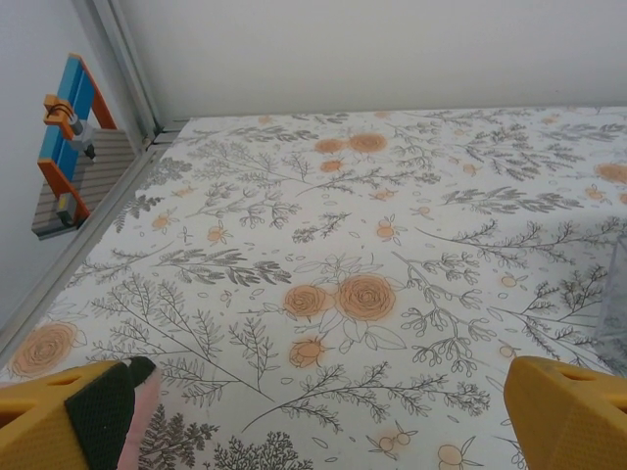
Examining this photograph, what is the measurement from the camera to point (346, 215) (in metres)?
0.324

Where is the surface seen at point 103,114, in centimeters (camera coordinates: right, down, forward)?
(-25.0, -14.7, 46.4)

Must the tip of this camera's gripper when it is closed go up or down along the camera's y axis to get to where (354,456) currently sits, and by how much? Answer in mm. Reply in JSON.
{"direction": "down", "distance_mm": 76}

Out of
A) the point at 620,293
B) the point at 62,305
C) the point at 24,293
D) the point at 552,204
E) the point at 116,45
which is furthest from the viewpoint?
the point at 116,45

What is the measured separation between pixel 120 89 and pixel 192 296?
0.349 meters

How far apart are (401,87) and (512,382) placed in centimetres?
47.1

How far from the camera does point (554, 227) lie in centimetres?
29.2

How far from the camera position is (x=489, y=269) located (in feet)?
0.880

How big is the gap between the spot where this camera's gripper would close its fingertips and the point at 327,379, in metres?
0.137

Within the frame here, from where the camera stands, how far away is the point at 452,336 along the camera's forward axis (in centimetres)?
23.4

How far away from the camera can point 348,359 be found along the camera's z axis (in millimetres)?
229

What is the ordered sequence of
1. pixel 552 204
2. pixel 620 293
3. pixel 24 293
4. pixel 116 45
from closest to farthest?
pixel 620 293, pixel 552 204, pixel 24 293, pixel 116 45

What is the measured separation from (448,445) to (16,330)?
1.019 ft

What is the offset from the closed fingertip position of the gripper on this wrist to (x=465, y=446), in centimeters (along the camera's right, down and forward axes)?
(7.6, 7.0, 9.6)

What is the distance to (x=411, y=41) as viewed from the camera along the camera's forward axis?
45.8 centimetres

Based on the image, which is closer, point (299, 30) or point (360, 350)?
point (360, 350)

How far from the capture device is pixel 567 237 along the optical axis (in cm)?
28.4

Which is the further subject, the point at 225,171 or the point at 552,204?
the point at 225,171

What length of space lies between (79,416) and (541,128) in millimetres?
453

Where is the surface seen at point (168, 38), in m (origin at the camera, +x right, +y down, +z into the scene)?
(-0.182, -0.254, 0.493)

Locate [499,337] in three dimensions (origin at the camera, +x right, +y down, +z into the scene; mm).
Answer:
(114, 61, 231)

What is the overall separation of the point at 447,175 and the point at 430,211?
54 millimetres

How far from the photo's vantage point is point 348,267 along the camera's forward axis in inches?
11.11

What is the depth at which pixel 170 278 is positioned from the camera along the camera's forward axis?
291 millimetres

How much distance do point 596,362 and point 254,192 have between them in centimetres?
28.2

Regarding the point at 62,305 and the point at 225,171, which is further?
the point at 225,171

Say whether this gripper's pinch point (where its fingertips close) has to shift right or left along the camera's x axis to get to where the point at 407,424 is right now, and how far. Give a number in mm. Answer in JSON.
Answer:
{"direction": "right", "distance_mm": 49}
